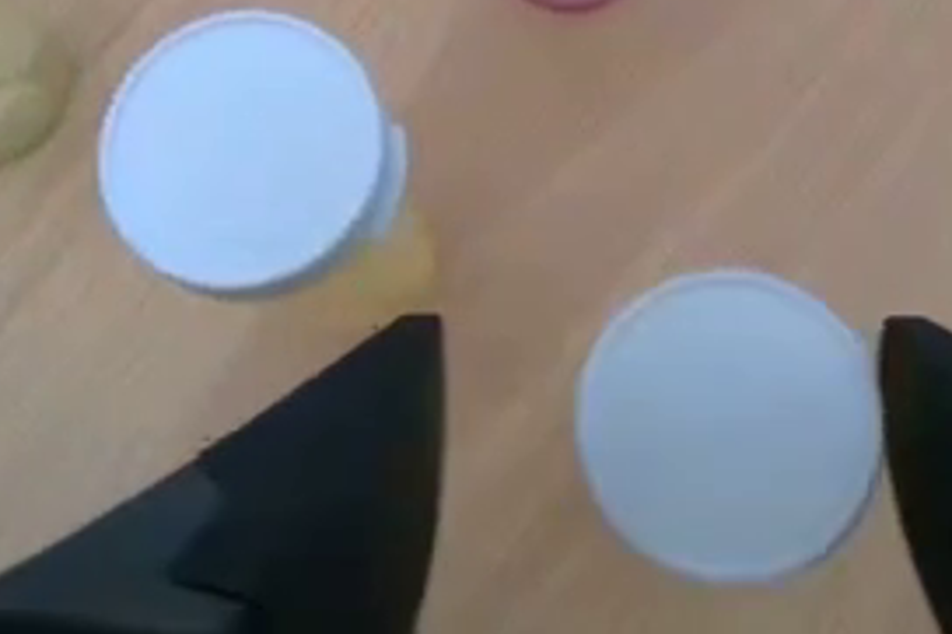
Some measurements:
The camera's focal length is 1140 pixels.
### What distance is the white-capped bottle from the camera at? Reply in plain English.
Depth: 99 mm.

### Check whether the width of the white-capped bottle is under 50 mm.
Yes.

